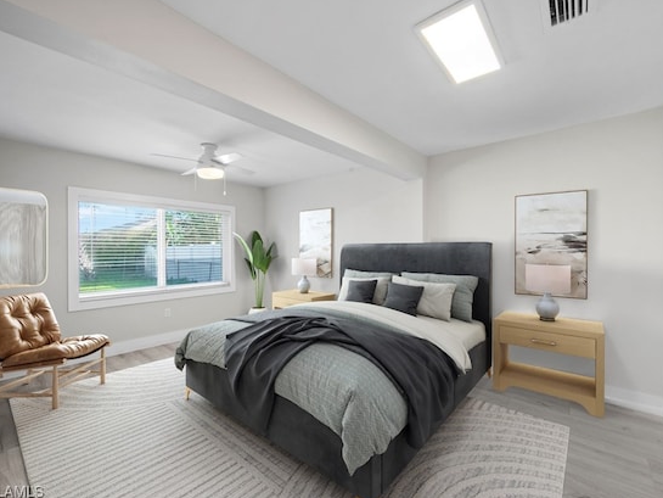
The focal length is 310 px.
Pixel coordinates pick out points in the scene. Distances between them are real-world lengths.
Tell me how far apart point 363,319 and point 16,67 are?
293cm

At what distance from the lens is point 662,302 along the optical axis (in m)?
2.43

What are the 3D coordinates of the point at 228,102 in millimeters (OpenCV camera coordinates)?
(-614, -878, 1920)

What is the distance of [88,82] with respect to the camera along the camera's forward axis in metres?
2.27

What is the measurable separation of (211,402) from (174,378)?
949mm

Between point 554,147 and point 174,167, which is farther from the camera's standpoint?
point 174,167

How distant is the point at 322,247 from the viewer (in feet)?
16.3

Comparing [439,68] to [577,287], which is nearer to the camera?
[439,68]

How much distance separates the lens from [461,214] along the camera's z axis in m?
3.56

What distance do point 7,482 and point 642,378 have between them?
454 cm

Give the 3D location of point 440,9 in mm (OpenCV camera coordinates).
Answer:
(548, -1190, 1519)

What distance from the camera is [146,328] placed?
14.7 feet

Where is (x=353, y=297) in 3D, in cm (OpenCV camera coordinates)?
(26, 55, 356)

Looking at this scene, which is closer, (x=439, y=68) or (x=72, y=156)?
(x=439, y=68)

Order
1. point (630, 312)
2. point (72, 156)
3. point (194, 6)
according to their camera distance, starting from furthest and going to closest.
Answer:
point (72, 156)
point (630, 312)
point (194, 6)

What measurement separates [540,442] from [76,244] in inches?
199

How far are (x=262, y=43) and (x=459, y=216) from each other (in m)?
2.71

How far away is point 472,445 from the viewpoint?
210 cm

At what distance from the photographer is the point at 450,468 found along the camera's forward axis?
189 centimetres

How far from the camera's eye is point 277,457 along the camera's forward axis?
2074 millimetres

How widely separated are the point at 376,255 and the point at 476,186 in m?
1.45

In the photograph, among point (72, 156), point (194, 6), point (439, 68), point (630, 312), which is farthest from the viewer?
point (72, 156)

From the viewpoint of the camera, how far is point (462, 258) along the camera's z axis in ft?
11.2
